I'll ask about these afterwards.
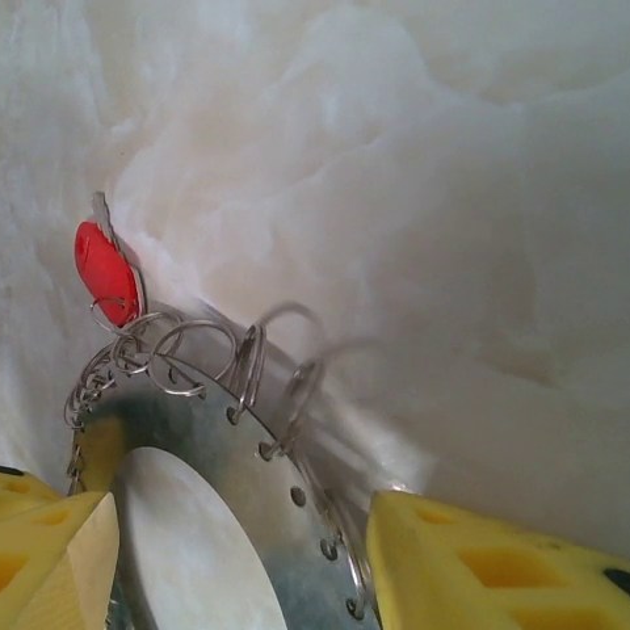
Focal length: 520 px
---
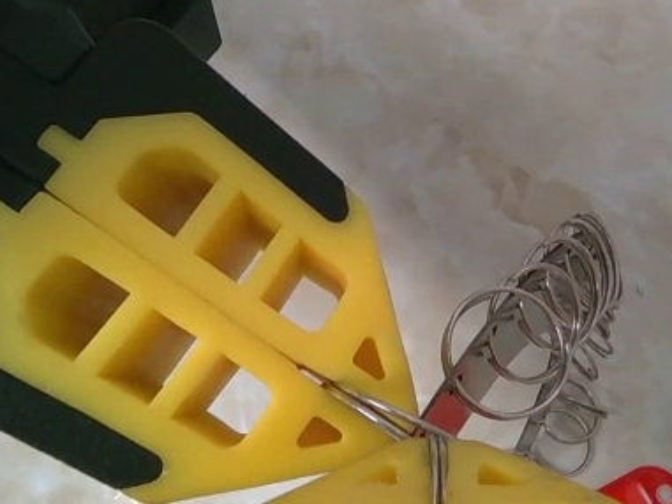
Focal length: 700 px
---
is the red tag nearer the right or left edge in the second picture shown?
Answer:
right
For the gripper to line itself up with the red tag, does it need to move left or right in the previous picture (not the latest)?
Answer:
left
